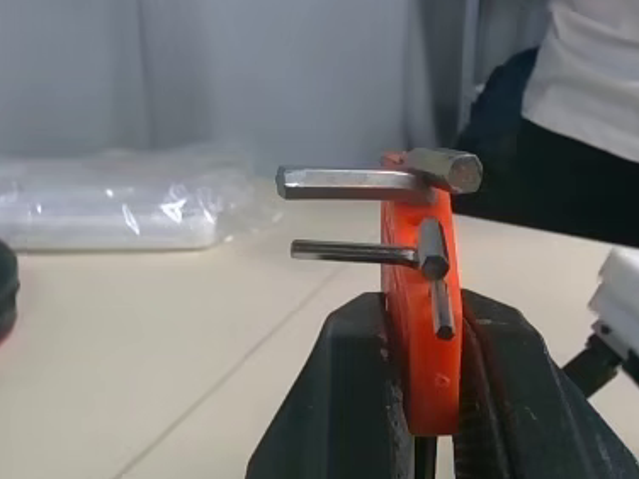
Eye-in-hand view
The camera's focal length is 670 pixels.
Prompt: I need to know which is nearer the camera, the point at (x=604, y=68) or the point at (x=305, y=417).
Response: the point at (x=305, y=417)

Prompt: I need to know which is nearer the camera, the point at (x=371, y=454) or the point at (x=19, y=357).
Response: the point at (x=371, y=454)

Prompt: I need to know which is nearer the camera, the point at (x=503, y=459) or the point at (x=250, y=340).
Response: the point at (x=503, y=459)

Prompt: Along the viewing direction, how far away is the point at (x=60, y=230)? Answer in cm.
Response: ~54.0 cm

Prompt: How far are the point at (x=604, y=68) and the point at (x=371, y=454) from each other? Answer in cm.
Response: ~74.9 cm

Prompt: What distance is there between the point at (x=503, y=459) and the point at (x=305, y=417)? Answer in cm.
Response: ~2.0 cm

